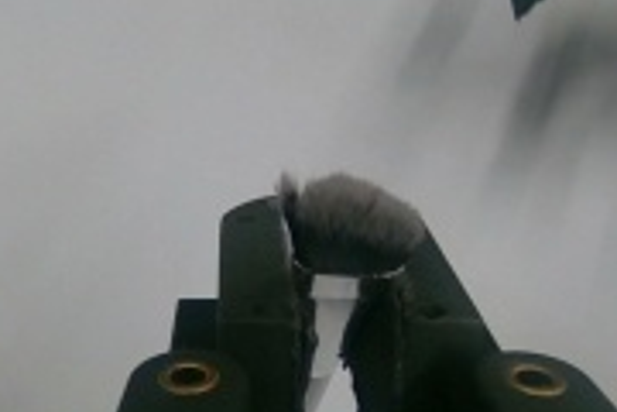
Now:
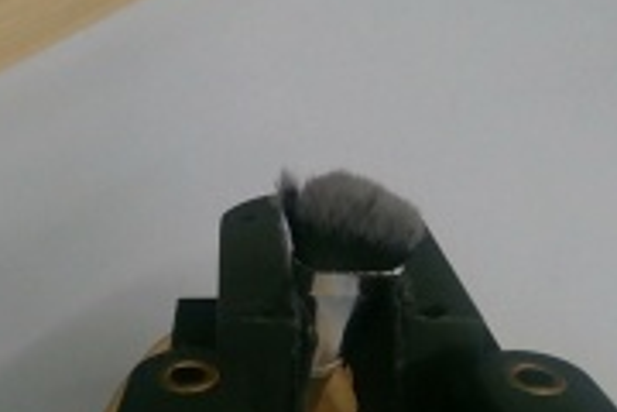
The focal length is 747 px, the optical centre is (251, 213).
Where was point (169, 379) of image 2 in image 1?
on the gripper
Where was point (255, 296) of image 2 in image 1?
on the gripper
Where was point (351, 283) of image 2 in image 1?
moved
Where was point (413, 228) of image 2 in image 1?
on the gripper
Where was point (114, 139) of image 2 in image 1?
out of view
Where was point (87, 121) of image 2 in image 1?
out of view
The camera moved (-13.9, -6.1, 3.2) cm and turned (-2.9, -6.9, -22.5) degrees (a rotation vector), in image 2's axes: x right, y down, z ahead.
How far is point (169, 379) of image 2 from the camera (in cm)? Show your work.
Same point in image 1: it moves with the camera, so can't triangulate
Depth by eye ≈ 7.4 cm
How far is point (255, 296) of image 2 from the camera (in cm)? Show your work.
Same point in image 1: it moves with the camera, so can't triangulate
Depth by eye ≈ 8.5 cm
